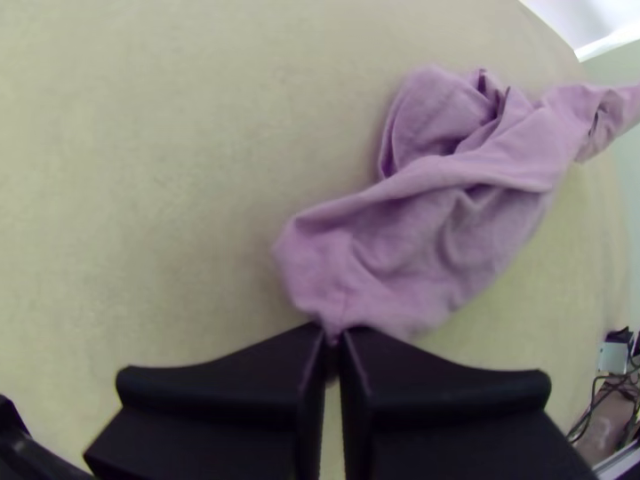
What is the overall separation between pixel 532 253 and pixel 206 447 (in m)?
0.29

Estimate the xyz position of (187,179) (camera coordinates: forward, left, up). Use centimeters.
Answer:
(13.7, 6.4, 3.0)

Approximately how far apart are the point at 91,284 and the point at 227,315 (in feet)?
0.23

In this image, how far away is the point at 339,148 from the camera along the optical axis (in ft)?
0.55

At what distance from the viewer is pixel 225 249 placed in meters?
0.14

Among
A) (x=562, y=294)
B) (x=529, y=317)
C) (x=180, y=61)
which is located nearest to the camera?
(x=180, y=61)

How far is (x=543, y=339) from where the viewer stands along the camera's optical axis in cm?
24.0

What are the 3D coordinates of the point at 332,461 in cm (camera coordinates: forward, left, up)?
(15.0, -0.7, -13.4)

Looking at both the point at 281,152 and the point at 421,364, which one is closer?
the point at 421,364

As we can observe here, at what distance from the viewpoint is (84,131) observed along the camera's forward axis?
11.7 cm

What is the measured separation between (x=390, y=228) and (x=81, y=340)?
15.2 cm

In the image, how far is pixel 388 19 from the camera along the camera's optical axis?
199 mm

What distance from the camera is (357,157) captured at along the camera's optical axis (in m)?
0.17

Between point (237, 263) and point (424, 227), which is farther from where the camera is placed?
point (237, 263)

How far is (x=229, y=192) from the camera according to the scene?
144mm

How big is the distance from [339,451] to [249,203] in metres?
0.15

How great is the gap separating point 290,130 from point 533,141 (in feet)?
0.47

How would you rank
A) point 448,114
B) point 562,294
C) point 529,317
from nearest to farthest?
point 448,114 < point 529,317 < point 562,294

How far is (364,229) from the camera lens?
0.366 ft

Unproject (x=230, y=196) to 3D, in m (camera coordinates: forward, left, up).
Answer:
(0.144, 0.044, 0.021)

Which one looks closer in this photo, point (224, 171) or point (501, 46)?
point (224, 171)

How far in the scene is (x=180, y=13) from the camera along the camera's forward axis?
138 millimetres

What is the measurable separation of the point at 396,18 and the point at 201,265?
0.792 feet
